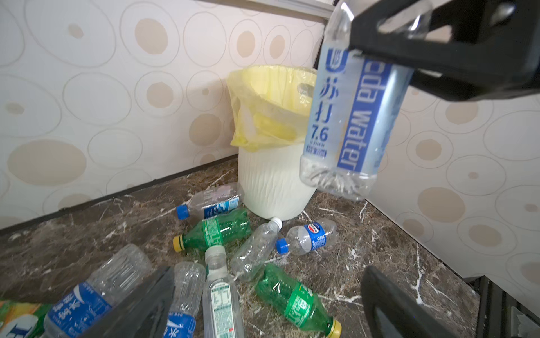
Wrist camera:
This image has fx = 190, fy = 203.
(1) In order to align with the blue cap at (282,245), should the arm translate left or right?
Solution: right
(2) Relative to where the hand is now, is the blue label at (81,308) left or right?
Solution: left
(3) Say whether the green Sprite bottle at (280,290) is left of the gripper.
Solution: no
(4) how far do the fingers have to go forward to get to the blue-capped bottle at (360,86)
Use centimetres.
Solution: 7.1 cm
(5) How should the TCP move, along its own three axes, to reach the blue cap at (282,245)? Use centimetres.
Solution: 3.6 cm right / 24.5 cm down / 24.4 cm forward
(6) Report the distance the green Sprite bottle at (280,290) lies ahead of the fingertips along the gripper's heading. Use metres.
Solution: 0.154 m
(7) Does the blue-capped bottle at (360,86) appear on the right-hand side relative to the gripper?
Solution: yes
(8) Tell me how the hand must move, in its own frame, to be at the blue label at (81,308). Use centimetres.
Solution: 26.3 cm left / 19.8 cm down / 9.9 cm forward
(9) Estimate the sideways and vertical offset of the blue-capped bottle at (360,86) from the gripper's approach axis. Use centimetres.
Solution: 6.3 cm right / 7.7 cm up
